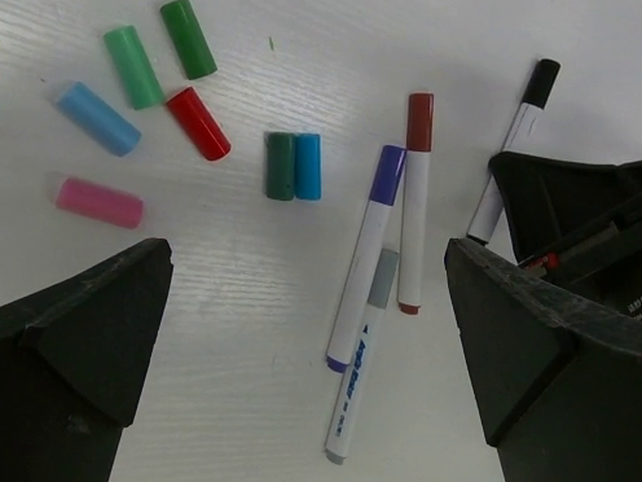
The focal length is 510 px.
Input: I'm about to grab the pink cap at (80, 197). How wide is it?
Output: I'd estimate 0.013 meters.
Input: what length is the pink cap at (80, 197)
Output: Best guess, 0.031 meters.
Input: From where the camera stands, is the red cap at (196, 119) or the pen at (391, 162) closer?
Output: I'd say the red cap.
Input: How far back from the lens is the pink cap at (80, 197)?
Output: Close to 0.192 meters.
